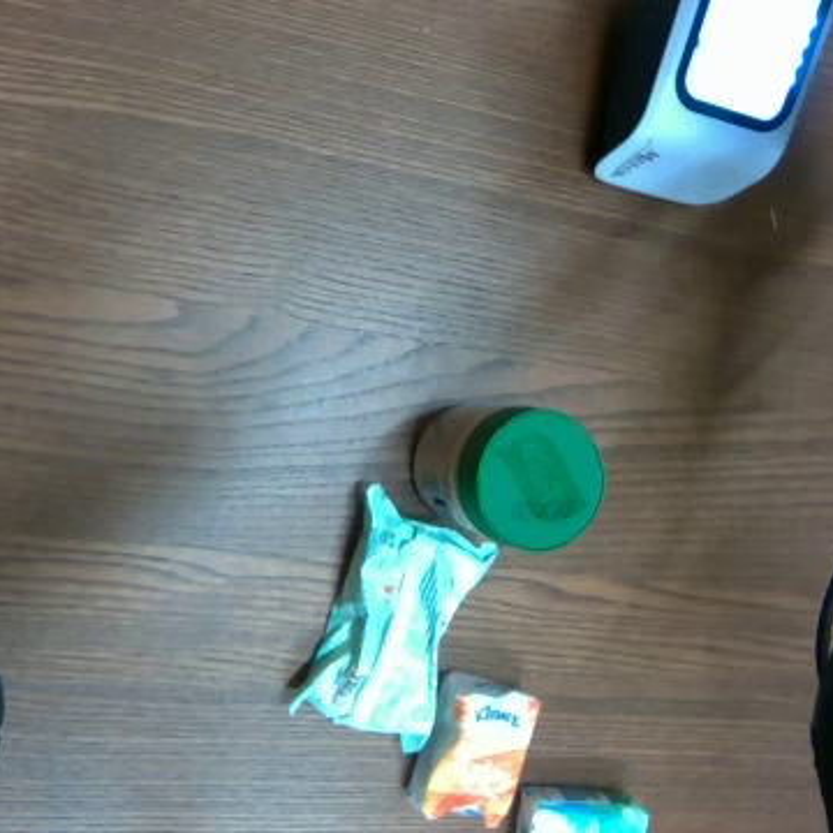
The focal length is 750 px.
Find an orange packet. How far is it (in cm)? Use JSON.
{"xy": [468, 767], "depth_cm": 39.2}
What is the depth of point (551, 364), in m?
0.435
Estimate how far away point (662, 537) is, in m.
0.459
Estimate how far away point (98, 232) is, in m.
0.364
